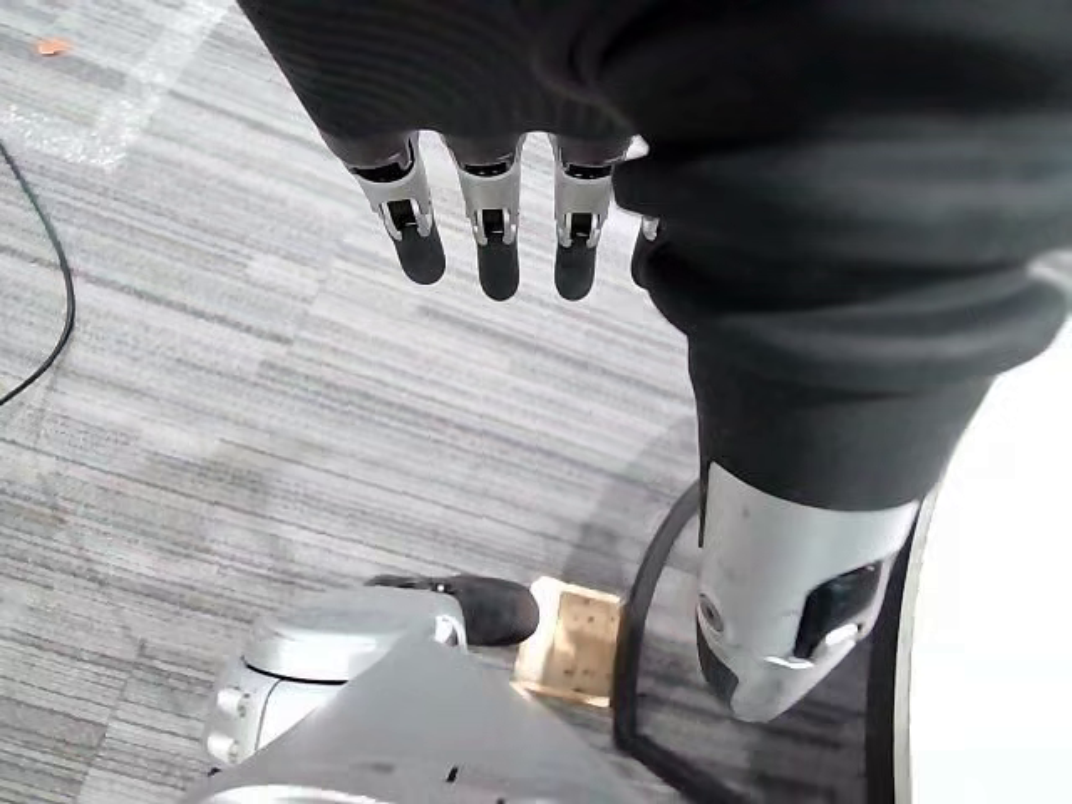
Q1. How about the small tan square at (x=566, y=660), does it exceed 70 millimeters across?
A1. yes

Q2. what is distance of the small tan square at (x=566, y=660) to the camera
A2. 541 millimeters

